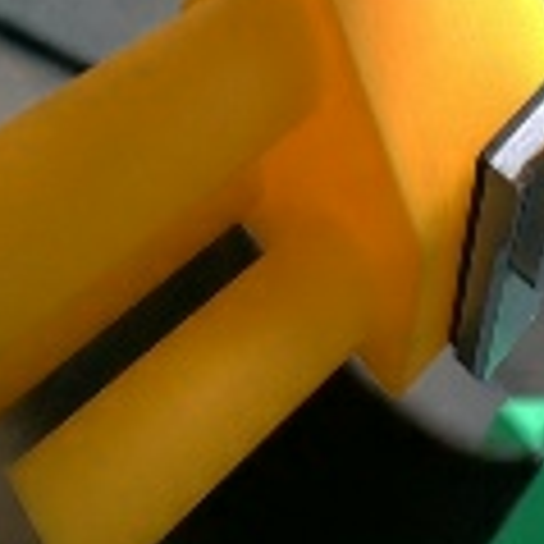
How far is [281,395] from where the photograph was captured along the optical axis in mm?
121

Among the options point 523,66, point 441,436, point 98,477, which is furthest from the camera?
point 441,436

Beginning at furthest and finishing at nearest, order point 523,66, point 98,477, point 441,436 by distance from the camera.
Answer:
point 441,436 → point 523,66 → point 98,477

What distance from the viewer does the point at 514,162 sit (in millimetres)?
111

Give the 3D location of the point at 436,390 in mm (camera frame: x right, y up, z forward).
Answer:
(102, -55, 433)

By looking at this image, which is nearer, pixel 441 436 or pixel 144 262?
pixel 144 262

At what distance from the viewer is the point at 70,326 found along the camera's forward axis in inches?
4.15

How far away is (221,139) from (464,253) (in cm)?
4.6

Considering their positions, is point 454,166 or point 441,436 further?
point 441,436

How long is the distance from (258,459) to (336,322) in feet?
0.185

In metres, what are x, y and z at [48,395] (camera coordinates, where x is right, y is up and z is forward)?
(-0.053, -0.022, 0.174)

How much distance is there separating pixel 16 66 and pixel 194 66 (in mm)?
256

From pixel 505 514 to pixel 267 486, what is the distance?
0.056 m

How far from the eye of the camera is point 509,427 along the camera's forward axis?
271 millimetres

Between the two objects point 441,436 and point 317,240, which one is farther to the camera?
point 441,436

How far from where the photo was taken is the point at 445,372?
47.5 cm

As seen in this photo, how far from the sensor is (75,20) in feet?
1.263

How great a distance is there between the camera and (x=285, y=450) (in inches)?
6.58

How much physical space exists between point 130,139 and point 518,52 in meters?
0.069

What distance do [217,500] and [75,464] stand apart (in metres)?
0.075

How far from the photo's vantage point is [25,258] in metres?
0.098

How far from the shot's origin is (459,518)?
0.144 m

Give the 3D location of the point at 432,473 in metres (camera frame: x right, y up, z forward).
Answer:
(0.034, -0.032, 0.148)
